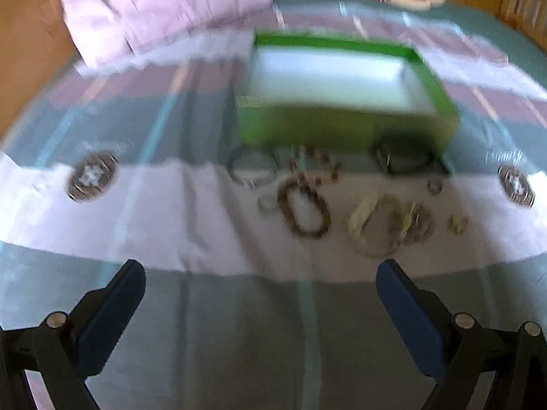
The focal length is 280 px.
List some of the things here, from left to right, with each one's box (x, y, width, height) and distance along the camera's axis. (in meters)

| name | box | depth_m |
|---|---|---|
| silver bangle | [227, 145, 52, 44] | 0.326 |
| green box | [236, 33, 223, 121] | 0.423 |
| brown beaded bracelet | [277, 176, 54, 62] | 0.319 |
| brown beaded bracelet | [289, 146, 52, 41] | 0.321 |
| black bracelet | [374, 142, 63, 33] | 0.340 |

